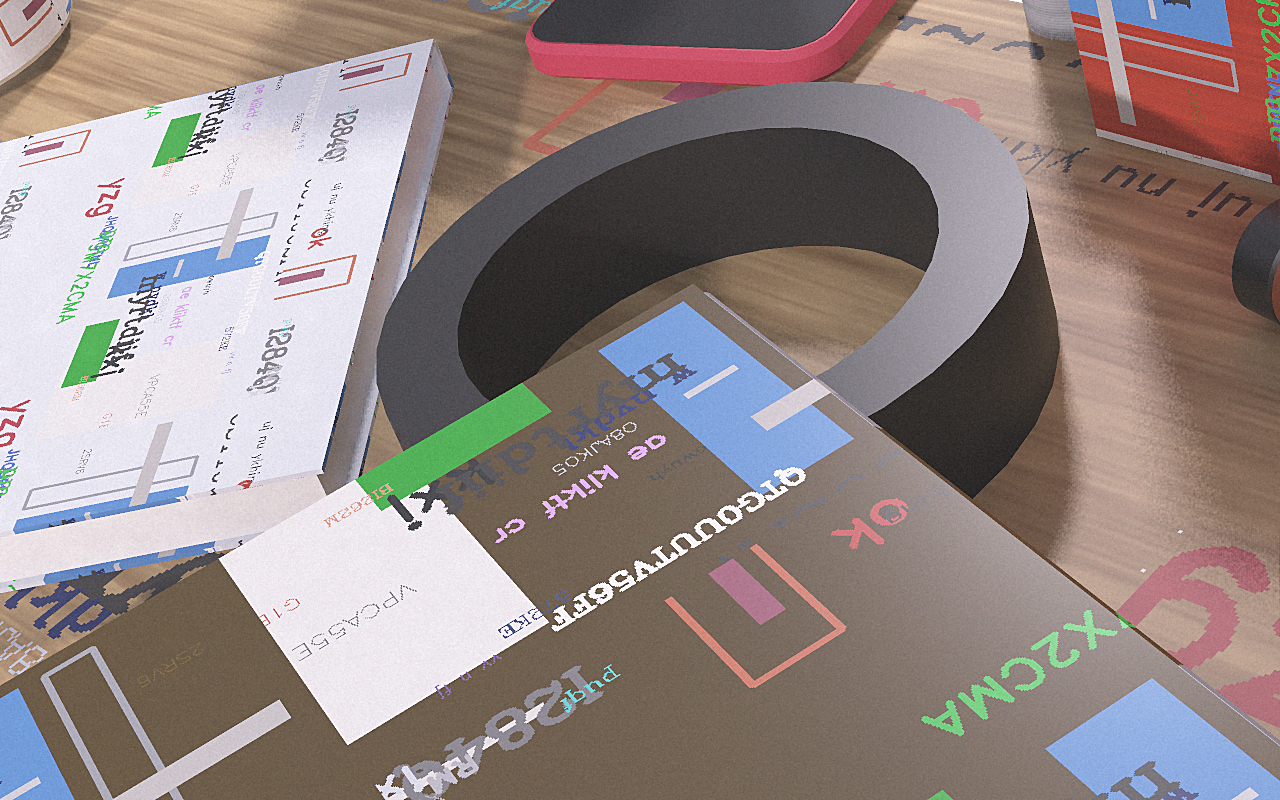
What's the z-distance of the spot at <222, 615> from the camera? Use a full sentence.
The estimated depth of the spot at <222, 615> from the camera is 27.0 centimetres.

Is the spot at <49, 115> nearer to the camera than the spot at <370, 588>, or the other way round? Use a full sentence.
Of the spot at <370, 588> and the spot at <49, 115>, the one in front from the camera's view is the spot at <370, 588>.

Which one's further back, the spot at <647, 360> or the spot at <63, 540>? Use a full sentence.
In this photo, of the spot at <647, 360> and the spot at <63, 540>, the more distant one is the spot at <63, 540>.

Quick one: the spot at <627, 324> nearer the lens than the spot at <336, 322>? Reply YES or NO.
YES

Not the pixel distance, the real one: how far is the spot at <222, 615> from the spot at <647, 360>? Use a full sentence.
The direct distance between the spot at <222, 615> and the spot at <647, 360> works out to 5.9 centimetres.

